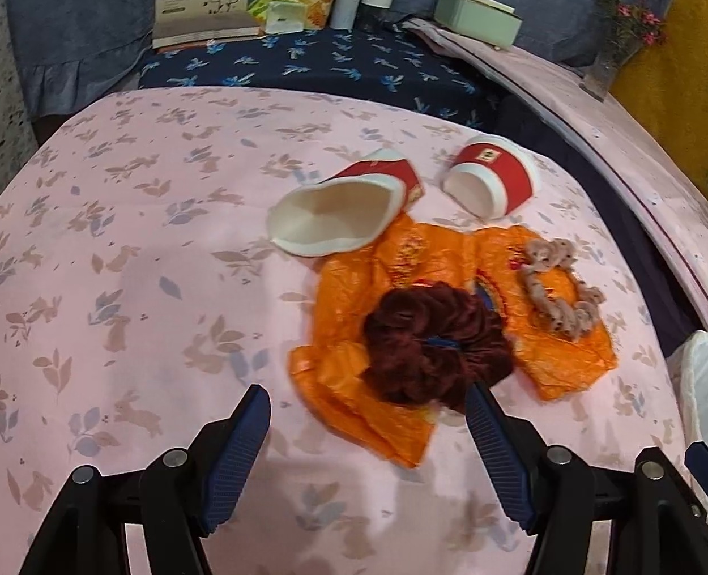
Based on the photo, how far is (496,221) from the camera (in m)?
0.284

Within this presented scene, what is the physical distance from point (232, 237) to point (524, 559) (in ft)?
0.855

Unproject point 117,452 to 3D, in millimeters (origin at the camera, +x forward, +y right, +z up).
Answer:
(128, -117, -80)

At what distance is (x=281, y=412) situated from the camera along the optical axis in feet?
0.529

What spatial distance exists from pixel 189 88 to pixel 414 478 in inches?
17.96

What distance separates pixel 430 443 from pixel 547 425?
0.269ft

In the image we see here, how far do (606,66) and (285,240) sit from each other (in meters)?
1.165

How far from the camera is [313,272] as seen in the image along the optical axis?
21.1 centimetres

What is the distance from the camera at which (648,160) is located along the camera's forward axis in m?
0.533

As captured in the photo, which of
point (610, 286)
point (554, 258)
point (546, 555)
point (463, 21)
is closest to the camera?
point (546, 555)

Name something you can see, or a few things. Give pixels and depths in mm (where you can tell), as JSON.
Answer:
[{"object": "dark red scrunchie", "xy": [432, 347], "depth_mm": 163}, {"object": "green box", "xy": [477, 17], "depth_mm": 603}, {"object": "beige scrunchie", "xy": [560, 289], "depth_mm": 215}, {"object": "card", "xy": [203, 0]}]

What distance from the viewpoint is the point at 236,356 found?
0.171 m

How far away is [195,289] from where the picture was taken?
18.8cm

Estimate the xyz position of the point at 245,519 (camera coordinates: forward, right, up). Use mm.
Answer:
(127, -50, -105)

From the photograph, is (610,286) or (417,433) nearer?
(417,433)

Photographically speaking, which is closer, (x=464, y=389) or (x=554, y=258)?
(x=464, y=389)

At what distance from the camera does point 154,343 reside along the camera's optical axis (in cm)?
16.4

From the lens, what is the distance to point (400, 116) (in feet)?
1.176
